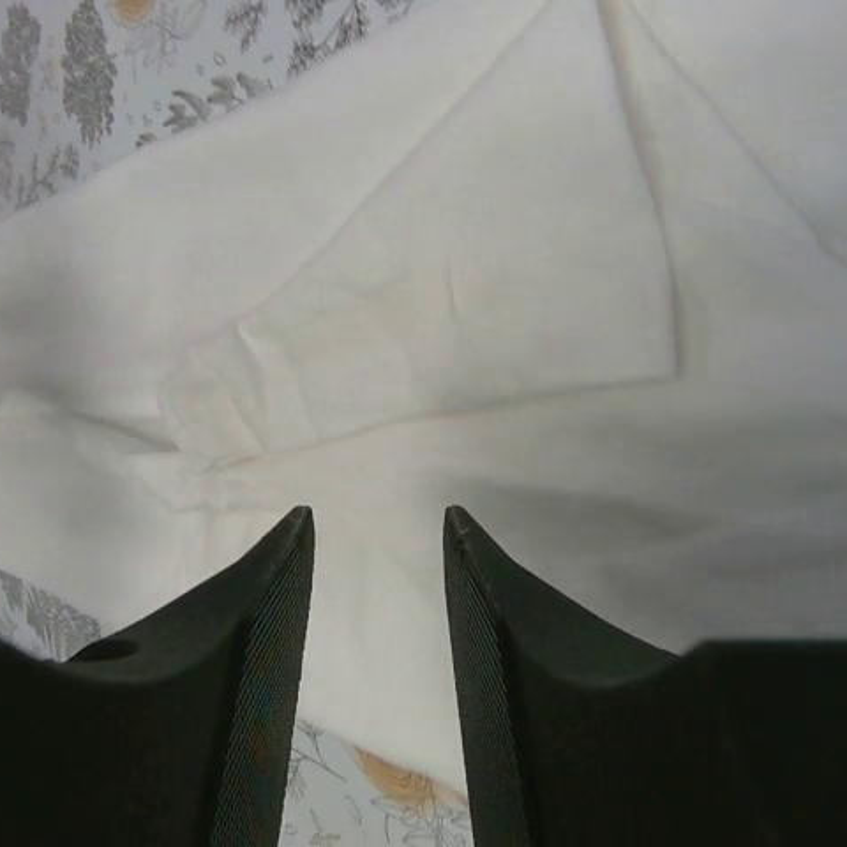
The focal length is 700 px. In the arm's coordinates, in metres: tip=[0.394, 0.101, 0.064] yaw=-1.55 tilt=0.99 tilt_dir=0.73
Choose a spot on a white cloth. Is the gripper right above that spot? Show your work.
White cloth: pixel (757, 493)
Where the gripper would land: (499, 483)
Gap right in the image ≈ 0.060 m
Gap up in the image ≈ 0.010 m
Image right, in the arm's axes = (cos(yaw), sin(yaw)) = (cos(-1.55), sin(-1.55)) = (0.021, -1.000)
Image up, in the arm's axes = (-sin(yaw), cos(yaw)) = (1.000, 0.021)
Move = gap right × image right + gap up × image up = 0.060 × (0.021, -1.000) + 0.010 × (1.000, 0.021) = (0.011, -0.060) m
Goal = tip + move = (0.394, 0.101) + (0.011, -0.060) = (0.405, 0.041) m
Distance to move = √(0.011² + (-0.060)²) = 0.061 m
Lined up (within 0.02 m)? 0.061 ≥ 0.02, so no
